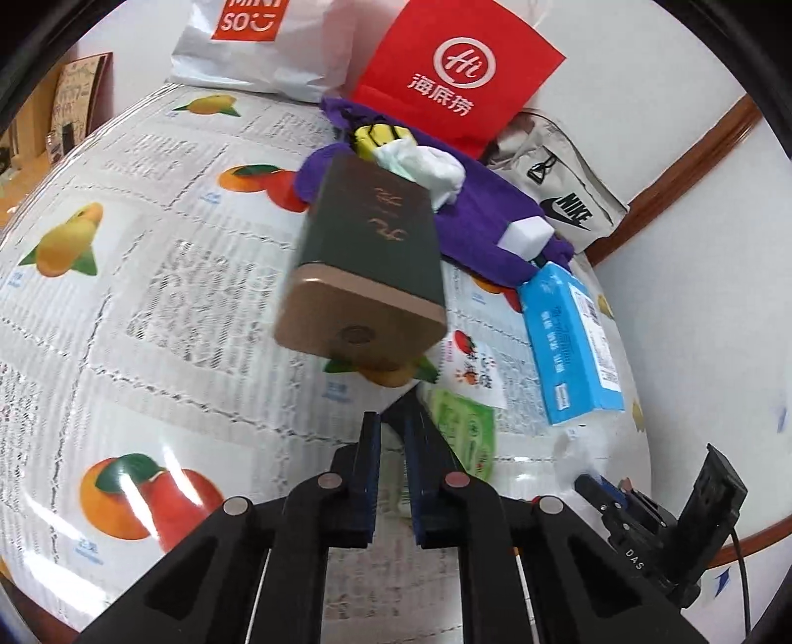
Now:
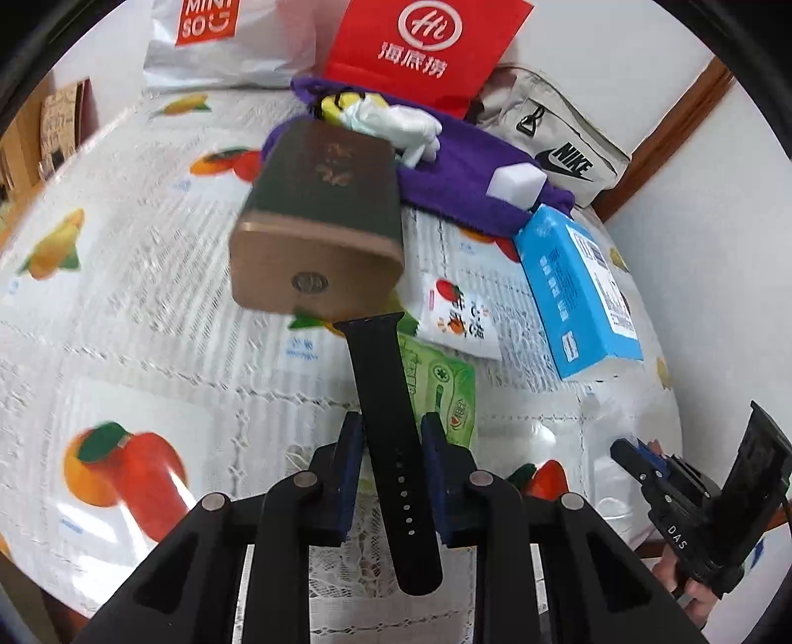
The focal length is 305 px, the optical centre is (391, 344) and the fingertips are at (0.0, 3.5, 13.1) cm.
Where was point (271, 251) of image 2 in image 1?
[327, 303]
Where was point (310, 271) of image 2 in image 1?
[360, 326]
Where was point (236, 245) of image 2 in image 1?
[294, 294]
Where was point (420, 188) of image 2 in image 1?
[445, 238]
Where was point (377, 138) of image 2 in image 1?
[415, 185]
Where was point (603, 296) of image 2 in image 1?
[596, 353]
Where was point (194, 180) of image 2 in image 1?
[223, 193]
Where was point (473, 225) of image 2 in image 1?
[486, 276]
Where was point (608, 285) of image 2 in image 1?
[600, 342]
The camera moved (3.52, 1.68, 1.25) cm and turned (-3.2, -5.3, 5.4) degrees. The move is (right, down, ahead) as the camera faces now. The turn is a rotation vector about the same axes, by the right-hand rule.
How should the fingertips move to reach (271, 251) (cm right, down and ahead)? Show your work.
Match in image 1: (327, 303)
Lens distortion: too large to triangulate
Depth by eye: about 12.0 cm
Right of the camera: about -5.2 cm
Down from the camera: about -4.0 cm
From the fingertips = (right, down, depth) - fingertips = (-5.2, -4.0, 12.0) - (0.0, 3.5, 13.1) = (-5.2, -7.5, -1.1) cm
Would the fingertips close on that exact spot? no
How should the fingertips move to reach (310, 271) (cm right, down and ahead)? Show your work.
Match in image 1: (360, 326)
Lens distortion: small
With the camera's turn undone = (360, 326) rotated by (3.2, 5.3, -5.4) degrees = (386, 311)
Shift in x = 386 - 310 = 76 px
Pixels from centre = 386 - 391 = -5 px
Depth = (focal length * move right - pixels from centre * move ahead) / shift = (305 * 3.52 - (-5) * 1.25) / 76 = (1073.6 - (-6.25)) / 76 = 1079.85 / 76 = 14.2 cm
Right of the camera: about -4.0 cm
Down from the camera: about -3.5 cm
From the fingertips = (right, down, depth) - fingertips = (-4.0, -3.5, 14.2) - (0.0, 3.5, 13.1) = (-4.0, -7.0, 1.1) cm
Would the fingertips close on that exact spot? no
